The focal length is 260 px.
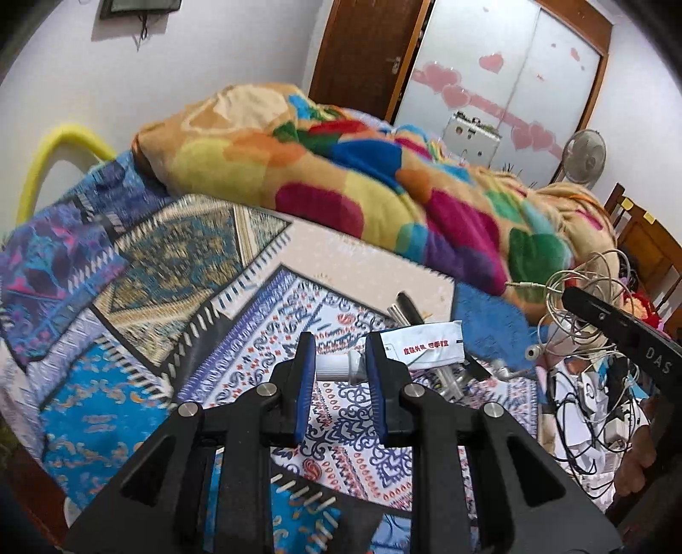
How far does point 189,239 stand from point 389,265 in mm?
244

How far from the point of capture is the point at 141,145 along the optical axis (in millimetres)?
395

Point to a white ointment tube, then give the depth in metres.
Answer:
[420,347], 0.139 metres

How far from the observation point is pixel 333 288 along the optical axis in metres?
0.27

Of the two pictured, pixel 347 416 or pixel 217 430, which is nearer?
pixel 217 430

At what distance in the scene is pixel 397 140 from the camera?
2.501 feet

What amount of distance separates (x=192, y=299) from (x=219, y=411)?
17.8 centimetres

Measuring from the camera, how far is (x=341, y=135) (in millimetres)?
491

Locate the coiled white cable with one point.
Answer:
(550, 299)

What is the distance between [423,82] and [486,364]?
199.5 centimetres

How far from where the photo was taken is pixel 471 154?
4.614 feet

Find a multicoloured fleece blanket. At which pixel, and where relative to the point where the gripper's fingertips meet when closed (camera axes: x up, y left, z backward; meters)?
[362, 170], offset (0.213, -0.037, -0.290)

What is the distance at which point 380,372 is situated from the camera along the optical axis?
8.9 centimetres

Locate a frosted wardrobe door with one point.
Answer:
(489,64)

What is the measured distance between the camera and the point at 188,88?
3.162ft

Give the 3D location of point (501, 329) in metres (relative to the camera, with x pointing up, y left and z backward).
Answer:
(-0.068, -0.199, -0.277)

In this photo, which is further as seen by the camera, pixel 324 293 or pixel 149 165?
pixel 149 165

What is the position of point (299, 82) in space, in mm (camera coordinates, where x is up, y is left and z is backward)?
(1952, 433, -2115)

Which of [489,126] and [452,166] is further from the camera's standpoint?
[489,126]

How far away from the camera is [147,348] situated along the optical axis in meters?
0.17

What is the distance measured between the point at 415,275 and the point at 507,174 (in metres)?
0.79

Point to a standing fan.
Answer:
[584, 155]
